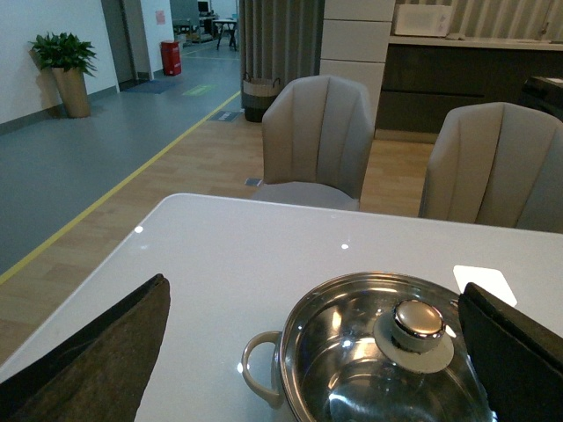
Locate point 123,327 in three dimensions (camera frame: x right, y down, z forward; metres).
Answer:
(-0.034, 0.024, 0.076)

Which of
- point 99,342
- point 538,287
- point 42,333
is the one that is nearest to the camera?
point 99,342

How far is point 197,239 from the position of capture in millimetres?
740

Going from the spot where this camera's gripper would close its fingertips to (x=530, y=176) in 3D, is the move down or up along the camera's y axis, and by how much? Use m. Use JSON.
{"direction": "up", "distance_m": 0.150}

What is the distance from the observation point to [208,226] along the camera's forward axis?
782 mm

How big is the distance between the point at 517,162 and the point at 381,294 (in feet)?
3.25

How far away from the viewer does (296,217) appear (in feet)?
2.67

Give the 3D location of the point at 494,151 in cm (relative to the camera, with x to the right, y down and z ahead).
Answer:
(70.8, -21.4, 115.4)

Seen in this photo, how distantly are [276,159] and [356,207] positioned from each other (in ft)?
1.36

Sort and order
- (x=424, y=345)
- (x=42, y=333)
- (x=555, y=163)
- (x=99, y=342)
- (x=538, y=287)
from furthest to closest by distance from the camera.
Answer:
1. (x=555, y=163)
2. (x=538, y=287)
3. (x=42, y=333)
4. (x=424, y=345)
5. (x=99, y=342)

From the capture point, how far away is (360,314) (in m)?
0.41

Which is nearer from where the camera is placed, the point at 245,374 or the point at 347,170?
the point at 245,374

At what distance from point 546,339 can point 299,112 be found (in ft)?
4.86

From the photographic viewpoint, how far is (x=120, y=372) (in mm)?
76

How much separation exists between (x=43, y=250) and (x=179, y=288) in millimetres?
1774

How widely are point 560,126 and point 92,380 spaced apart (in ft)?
4.39

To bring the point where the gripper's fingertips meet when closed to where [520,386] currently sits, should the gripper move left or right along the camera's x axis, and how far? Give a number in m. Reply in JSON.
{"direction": "right", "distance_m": 0.045}

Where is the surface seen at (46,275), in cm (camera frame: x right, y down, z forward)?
(-119.6, 30.3, 177.3)

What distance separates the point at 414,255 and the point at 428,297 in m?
0.31

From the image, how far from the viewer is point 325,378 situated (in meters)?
0.39

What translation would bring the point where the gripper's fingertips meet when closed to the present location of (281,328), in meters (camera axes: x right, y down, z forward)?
(-0.009, 0.151, 0.436)

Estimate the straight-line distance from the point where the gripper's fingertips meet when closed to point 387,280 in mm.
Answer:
349

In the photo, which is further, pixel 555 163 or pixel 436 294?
pixel 555 163

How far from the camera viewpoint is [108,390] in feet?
0.24

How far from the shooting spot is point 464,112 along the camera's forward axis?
1130 mm

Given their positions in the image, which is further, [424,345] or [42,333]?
[42,333]

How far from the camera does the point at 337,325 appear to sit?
401mm
